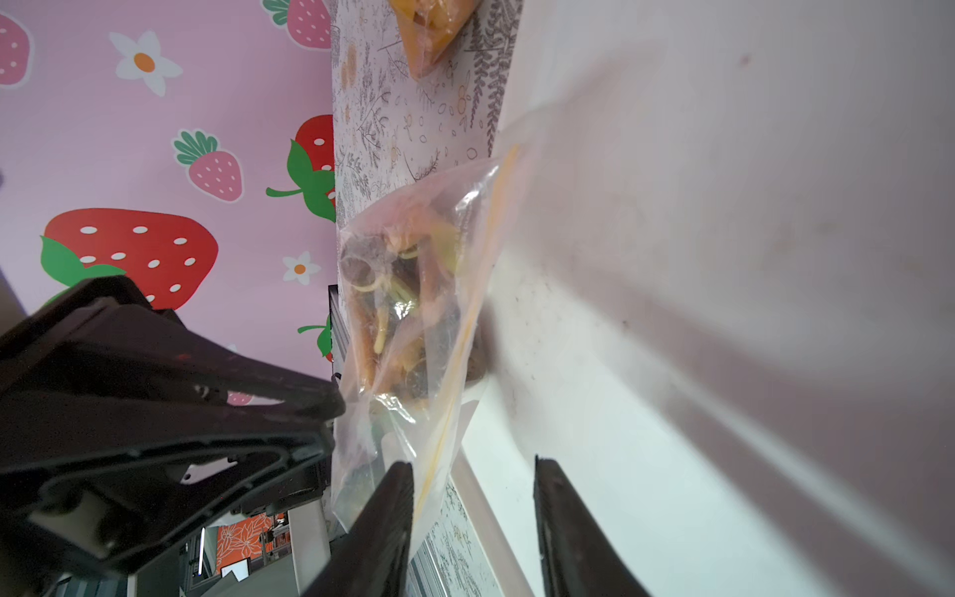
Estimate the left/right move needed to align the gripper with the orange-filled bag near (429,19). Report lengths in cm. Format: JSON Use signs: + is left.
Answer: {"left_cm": 2.2}
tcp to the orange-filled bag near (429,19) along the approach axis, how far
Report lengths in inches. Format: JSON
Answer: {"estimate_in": 5.3}
